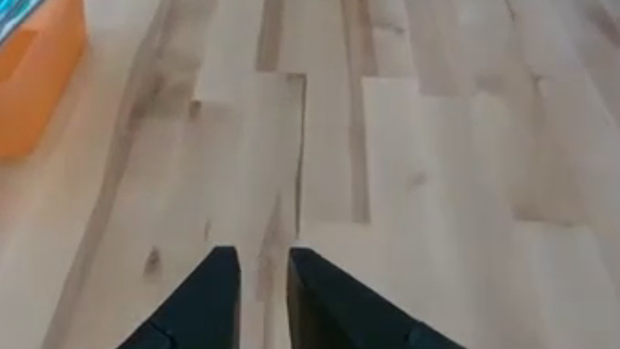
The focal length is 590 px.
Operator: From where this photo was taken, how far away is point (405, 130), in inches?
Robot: 17.4 in
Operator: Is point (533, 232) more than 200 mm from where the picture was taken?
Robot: yes
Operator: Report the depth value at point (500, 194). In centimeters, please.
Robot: 40.4 cm
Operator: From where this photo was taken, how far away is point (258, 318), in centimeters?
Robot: 32.1 cm
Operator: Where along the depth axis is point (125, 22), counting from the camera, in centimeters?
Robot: 52.6 cm
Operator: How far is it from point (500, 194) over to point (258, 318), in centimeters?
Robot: 18.1 cm
